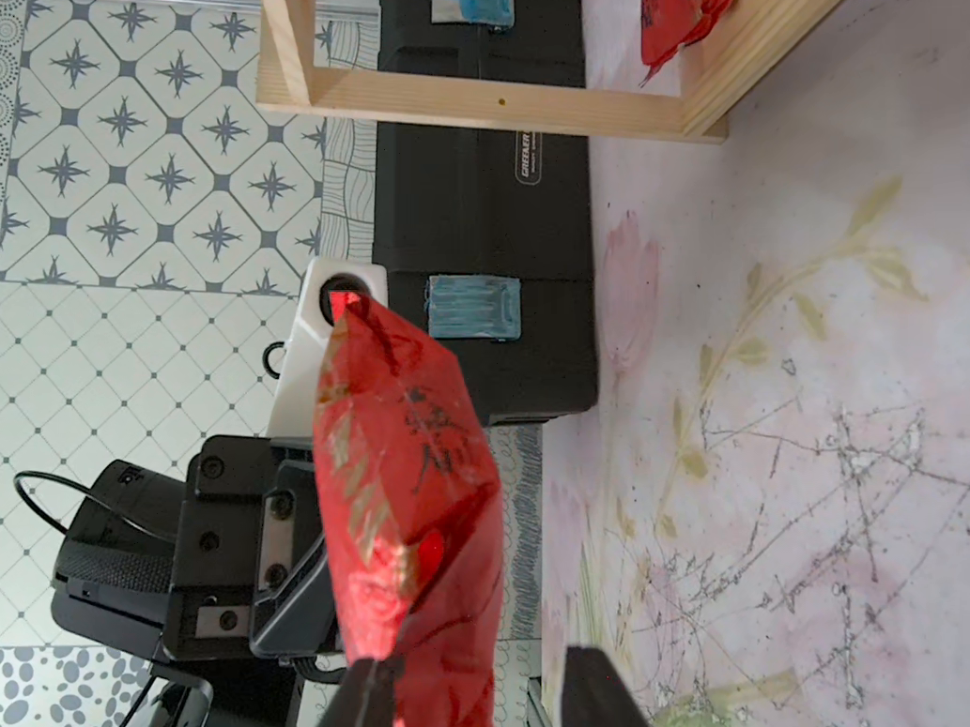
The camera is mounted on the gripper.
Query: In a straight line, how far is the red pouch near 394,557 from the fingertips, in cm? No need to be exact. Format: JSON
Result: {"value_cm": 2}
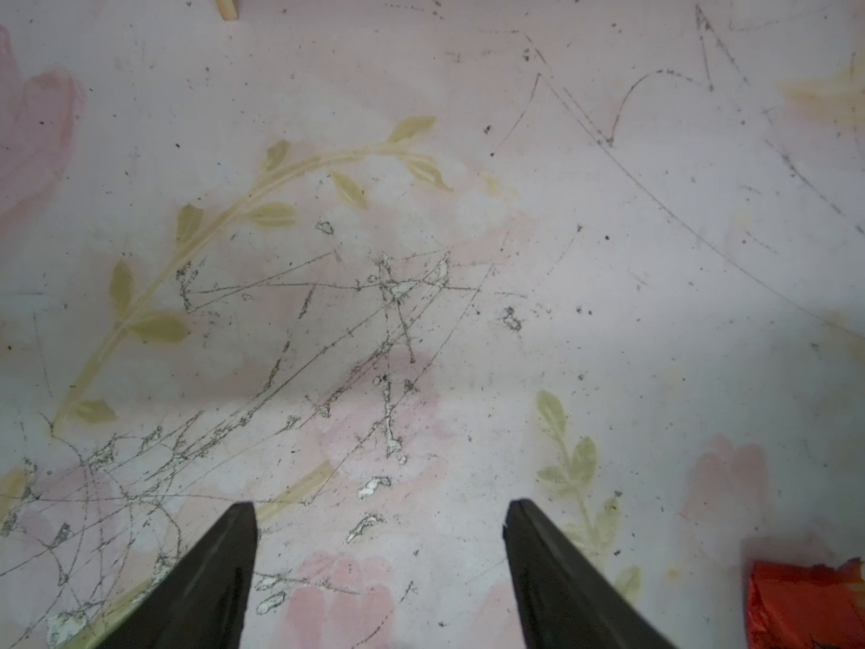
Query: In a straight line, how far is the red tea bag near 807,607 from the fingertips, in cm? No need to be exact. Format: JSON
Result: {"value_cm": 24}
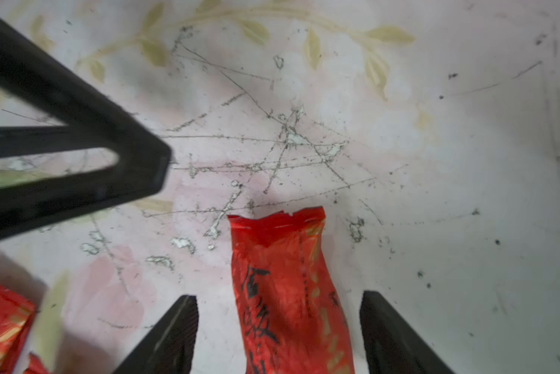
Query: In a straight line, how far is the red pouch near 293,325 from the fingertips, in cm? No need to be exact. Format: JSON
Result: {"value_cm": 3}
